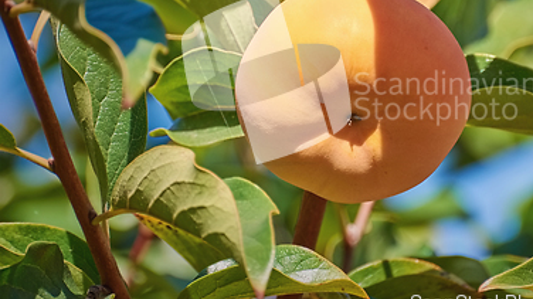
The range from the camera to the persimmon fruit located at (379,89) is 29.3 cm.
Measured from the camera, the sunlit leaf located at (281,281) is 29.5 cm away.
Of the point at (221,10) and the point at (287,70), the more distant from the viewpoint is the point at (221,10).
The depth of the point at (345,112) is 29.8 cm.
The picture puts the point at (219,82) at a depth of 34.8 cm.
